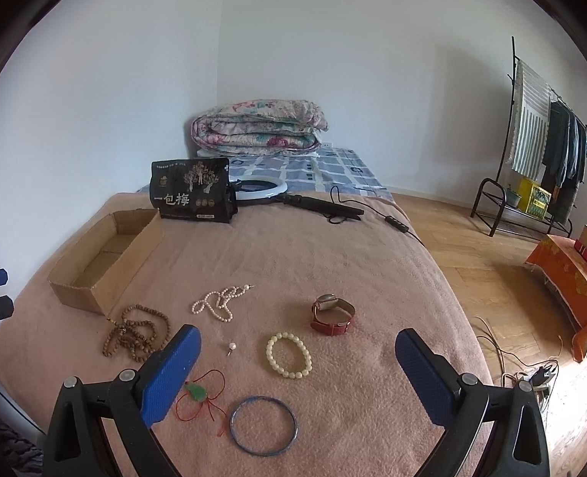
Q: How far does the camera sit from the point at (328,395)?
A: roughly 8 inches
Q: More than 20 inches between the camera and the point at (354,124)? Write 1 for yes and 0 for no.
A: 1
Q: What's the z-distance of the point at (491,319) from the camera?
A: roughly 26 inches
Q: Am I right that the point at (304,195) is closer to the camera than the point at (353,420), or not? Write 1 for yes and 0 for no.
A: 0
